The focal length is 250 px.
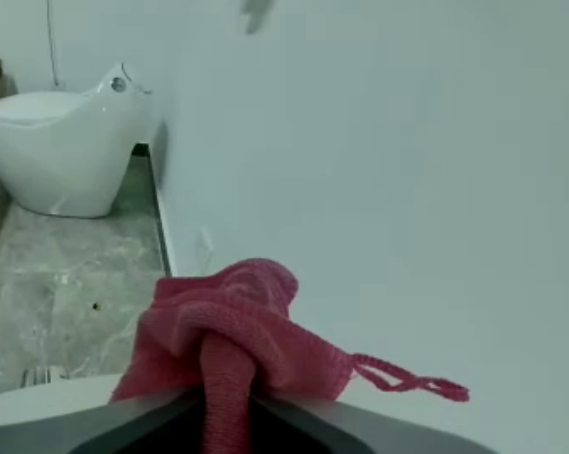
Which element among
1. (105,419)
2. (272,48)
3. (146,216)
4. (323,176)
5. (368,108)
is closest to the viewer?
(105,419)

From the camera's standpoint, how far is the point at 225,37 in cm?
55.0

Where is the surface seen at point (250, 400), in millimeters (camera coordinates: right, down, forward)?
(-11, 67, 85)

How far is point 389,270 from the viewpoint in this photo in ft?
0.72

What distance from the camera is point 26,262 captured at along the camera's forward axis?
59.8 centimetres

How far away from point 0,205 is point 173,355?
1.29m

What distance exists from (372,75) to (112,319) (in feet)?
2.86

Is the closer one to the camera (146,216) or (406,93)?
(406,93)

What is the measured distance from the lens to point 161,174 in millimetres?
1123

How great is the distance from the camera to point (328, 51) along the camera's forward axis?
291 millimetres

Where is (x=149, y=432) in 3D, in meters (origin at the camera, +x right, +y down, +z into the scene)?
(-0.036, 0.058, 0.051)

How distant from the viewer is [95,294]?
26.74 inches

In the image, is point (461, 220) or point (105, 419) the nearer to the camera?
point (105, 419)

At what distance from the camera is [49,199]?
74.5 centimetres

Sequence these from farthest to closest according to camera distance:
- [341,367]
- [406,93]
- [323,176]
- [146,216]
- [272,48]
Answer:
1. [146,216]
2. [272,48]
3. [323,176]
4. [406,93]
5. [341,367]

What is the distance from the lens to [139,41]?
3.273 ft

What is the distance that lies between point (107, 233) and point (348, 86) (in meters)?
1.02

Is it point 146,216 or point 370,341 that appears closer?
point 370,341

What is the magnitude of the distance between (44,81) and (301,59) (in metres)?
1.43

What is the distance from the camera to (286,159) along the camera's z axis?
0.35 m

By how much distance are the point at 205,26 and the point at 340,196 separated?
80.5cm

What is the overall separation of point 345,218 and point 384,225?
4.5cm

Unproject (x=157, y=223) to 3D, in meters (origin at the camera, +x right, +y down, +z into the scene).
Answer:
(-0.562, -0.025, 1.052)
